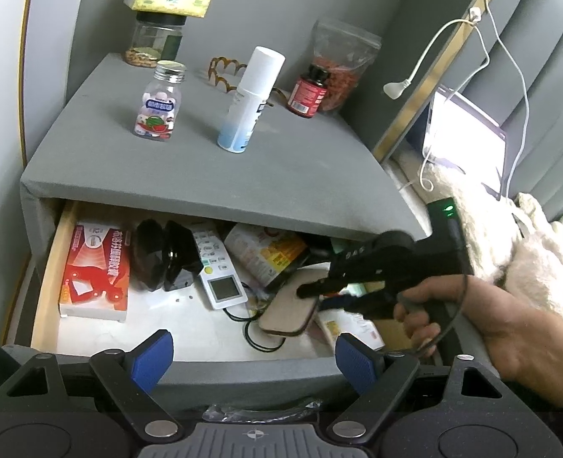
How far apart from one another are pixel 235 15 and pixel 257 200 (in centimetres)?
42.2

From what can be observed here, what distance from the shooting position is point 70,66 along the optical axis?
1.484 ft

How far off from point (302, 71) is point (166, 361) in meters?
0.622

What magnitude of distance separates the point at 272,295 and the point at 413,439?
13.61 inches

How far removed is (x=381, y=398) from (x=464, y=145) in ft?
2.080

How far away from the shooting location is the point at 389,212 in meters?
0.402

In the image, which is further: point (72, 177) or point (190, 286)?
point (190, 286)

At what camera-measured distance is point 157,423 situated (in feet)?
0.177

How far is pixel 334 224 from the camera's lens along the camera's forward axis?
0.322 m

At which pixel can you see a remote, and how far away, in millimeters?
[217, 269], 363 millimeters

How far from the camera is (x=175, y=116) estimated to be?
287 mm

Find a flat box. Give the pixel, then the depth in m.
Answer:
(95, 271), 0.278 m

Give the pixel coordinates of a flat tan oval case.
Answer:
(287, 307)

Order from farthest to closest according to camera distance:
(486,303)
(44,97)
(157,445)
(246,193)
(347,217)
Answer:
(44,97) → (347,217) → (246,193) → (486,303) → (157,445)

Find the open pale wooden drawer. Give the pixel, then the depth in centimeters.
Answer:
(51, 276), 22.0 centimeters

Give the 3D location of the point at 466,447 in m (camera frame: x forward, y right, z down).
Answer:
(0.044, 0.039, 0.042)

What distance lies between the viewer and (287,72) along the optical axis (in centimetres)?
59.2

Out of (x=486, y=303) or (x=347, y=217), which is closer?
(x=486, y=303)

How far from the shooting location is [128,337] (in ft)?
0.889

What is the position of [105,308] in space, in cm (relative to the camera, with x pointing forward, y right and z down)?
(25.8, -16.7, 7.3)

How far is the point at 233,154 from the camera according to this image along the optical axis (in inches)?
13.18
